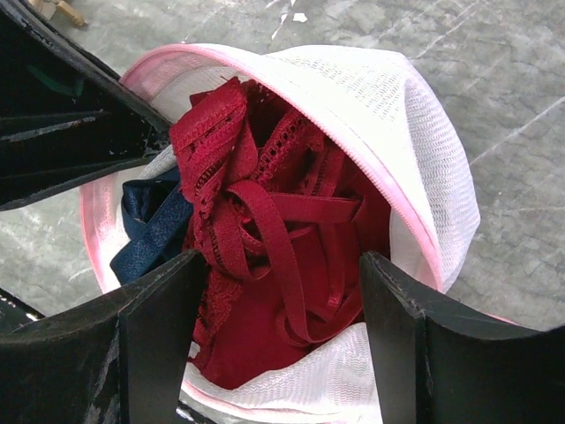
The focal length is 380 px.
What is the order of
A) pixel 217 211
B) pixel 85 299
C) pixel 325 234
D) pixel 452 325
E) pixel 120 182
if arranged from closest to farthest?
pixel 452 325 → pixel 217 211 → pixel 325 234 → pixel 120 182 → pixel 85 299

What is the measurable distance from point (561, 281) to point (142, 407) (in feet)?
0.808

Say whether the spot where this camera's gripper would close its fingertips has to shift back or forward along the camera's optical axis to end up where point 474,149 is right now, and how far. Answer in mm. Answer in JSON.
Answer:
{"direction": "forward", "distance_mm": 82}

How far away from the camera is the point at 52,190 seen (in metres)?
0.138

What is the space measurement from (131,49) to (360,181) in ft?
0.637

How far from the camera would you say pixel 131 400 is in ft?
0.284

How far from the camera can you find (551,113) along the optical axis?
226mm

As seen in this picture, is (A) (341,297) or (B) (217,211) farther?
(A) (341,297)

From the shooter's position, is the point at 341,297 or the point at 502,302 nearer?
the point at 341,297

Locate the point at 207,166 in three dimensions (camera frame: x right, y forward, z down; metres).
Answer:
(-0.022, 0.112, -0.013)

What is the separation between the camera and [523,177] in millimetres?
229

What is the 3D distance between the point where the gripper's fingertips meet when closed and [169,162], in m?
0.061

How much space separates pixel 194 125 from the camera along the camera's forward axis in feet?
0.368

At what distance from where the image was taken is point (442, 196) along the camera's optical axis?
0.476 feet

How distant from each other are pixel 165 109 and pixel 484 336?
14.2cm

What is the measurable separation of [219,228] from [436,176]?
8.5 centimetres

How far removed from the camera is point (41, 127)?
13.0cm

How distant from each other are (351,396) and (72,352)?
0.115 meters

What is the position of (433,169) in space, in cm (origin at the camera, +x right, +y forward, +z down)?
(5.8, 14.4, -1.6)

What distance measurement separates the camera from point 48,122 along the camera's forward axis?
0.132 m

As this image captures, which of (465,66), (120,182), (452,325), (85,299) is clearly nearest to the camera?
(452,325)

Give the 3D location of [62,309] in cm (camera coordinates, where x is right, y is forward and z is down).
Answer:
(-14.8, 26.2, 6.6)

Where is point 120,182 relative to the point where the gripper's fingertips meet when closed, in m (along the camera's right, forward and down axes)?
(-0.070, 0.018, -0.031)

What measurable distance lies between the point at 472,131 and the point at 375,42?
0.081 m

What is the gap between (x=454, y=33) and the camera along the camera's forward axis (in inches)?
9.07

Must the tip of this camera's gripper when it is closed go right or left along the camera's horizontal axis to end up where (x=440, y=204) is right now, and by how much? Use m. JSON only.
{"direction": "right", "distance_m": 0.061}
